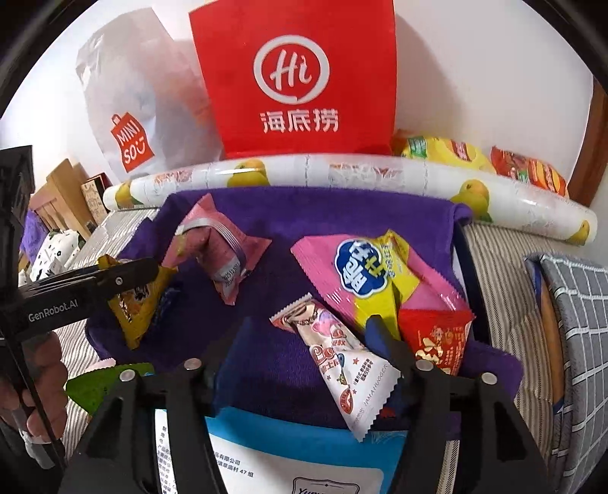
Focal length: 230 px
camera-to-point at column 239, row 306 distance (millimeters):
185
camera-to-point at column 449, row 274 distance (millimeters):
173
camera-to-point at column 196, row 274 distance (millimeters):
209
